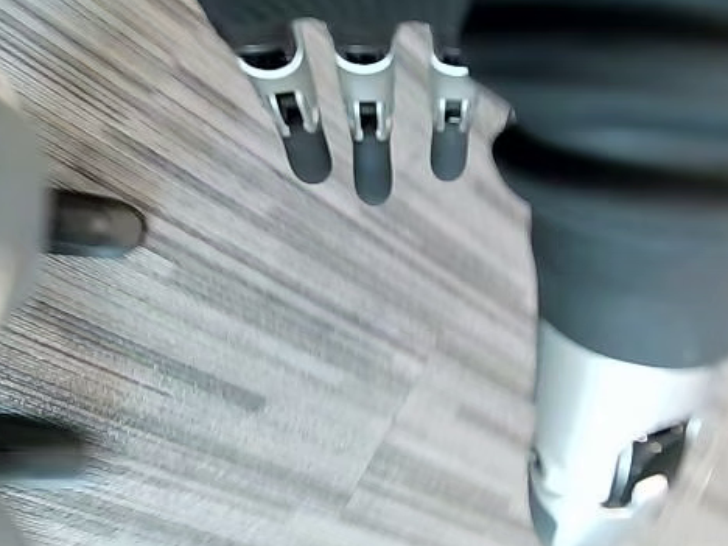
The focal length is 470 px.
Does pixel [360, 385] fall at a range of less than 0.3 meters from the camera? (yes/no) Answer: No
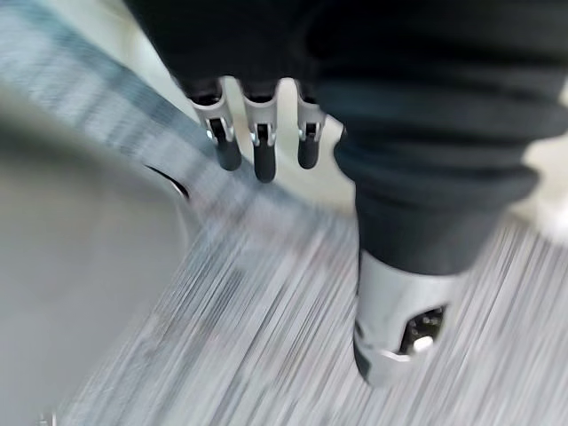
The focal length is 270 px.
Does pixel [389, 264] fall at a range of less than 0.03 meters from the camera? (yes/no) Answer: No
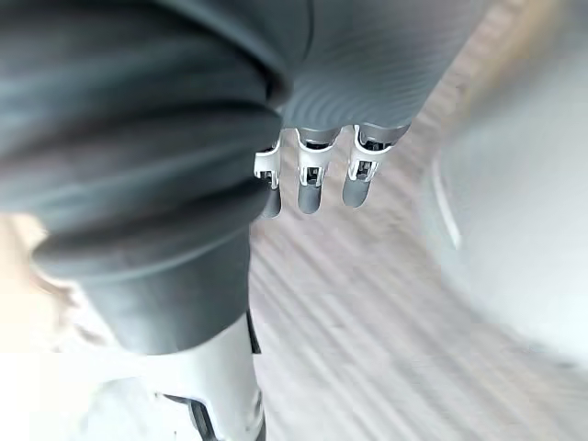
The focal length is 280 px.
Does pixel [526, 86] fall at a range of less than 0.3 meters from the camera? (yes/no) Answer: Yes
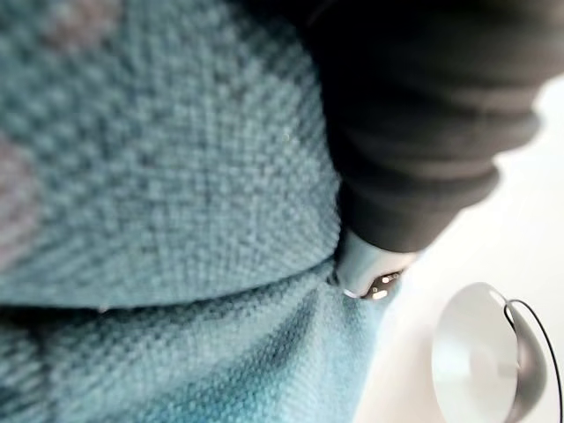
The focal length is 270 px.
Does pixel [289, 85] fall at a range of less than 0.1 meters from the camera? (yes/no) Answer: Yes
